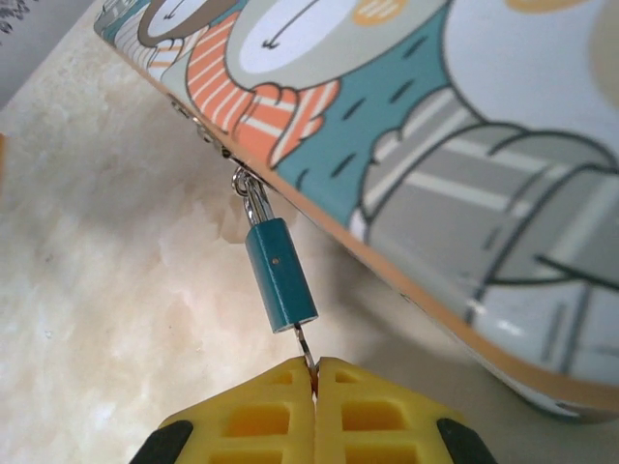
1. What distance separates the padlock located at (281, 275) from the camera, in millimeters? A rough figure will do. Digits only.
85
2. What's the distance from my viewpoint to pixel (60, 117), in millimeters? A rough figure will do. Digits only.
345
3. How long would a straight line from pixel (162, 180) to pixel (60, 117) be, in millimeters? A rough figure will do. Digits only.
220
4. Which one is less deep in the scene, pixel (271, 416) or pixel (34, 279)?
pixel (271, 416)
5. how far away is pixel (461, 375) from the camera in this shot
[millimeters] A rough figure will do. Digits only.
92
